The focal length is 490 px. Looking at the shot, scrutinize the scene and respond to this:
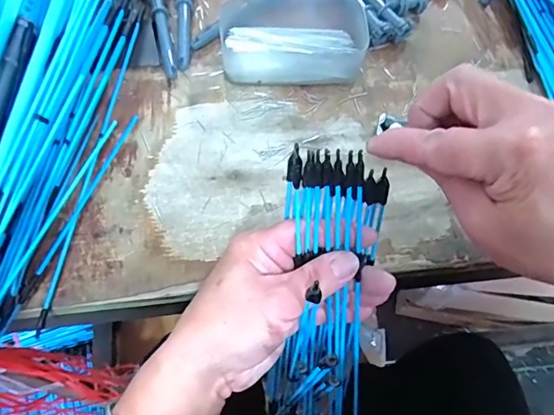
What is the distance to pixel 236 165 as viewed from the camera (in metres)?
0.382

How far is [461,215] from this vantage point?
0.227 metres

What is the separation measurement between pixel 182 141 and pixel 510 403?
0.417m

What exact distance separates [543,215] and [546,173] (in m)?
0.017

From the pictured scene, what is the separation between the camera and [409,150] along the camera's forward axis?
0.224 metres

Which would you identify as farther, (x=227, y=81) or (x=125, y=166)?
(x=227, y=81)

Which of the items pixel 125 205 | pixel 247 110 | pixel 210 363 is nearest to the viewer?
pixel 210 363

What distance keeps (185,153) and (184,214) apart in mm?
53

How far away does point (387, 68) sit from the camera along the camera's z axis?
43.3 centimetres

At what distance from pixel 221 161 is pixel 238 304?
0.518 feet

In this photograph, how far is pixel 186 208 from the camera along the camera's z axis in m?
0.362

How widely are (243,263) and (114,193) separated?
0.485 ft

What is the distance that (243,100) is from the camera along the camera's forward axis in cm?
41.1

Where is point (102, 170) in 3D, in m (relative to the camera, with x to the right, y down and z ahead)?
(-0.132, -0.028, 0.371)

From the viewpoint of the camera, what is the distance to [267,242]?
27.0 centimetres

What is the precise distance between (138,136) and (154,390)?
0.692ft

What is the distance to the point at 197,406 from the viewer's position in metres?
0.252

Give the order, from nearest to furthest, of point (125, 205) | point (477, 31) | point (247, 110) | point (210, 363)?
1. point (210, 363)
2. point (125, 205)
3. point (247, 110)
4. point (477, 31)

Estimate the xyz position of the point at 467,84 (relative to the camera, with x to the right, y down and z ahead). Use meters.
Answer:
(0.085, -0.055, 0.220)

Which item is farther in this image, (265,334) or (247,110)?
(247,110)

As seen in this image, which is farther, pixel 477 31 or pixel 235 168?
pixel 477 31

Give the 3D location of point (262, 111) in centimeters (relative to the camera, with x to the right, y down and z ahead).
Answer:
(-1.2, -7.9, 40.6)

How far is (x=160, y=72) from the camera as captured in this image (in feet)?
1.367
